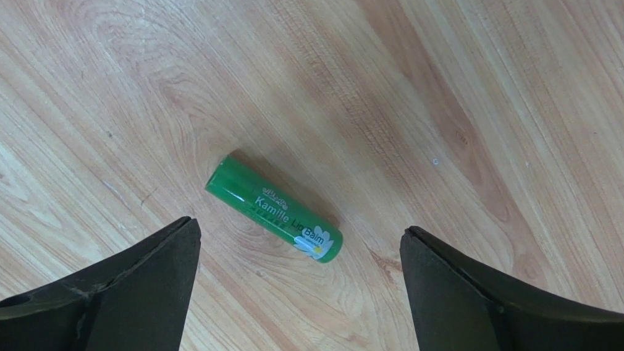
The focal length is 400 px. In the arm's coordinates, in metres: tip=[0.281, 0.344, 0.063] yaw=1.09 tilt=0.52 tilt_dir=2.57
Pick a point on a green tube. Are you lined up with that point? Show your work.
Green tube: at (238, 186)
Where the gripper would land: (295, 197)
Error right in the image ≈ -0.025 m
Error up in the image ≈ 0.009 m
Image right, in the arm's axes = (cos(yaw), sin(yaw)) = (cos(1.09), sin(1.09)) = (0.462, 0.887)
Image up, in the arm's axes = (-sin(yaw), cos(yaw)) = (-0.887, 0.462)
Move = error right × image right + error up × image up = -0.025 × (0.462, 0.887) + 0.009 × (-0.887, 0.462) = (-0.020, -0.018) m
New position = tip + move = (0.281, 0.344) + (-0.020, -0.018) = (0.261, 0.326) m
Length of the move = √((-0.020)² + (-0.018)²) = 0.027 m
Lined up (within 0.02 m)? 0.027 ≥ 0.02, so no
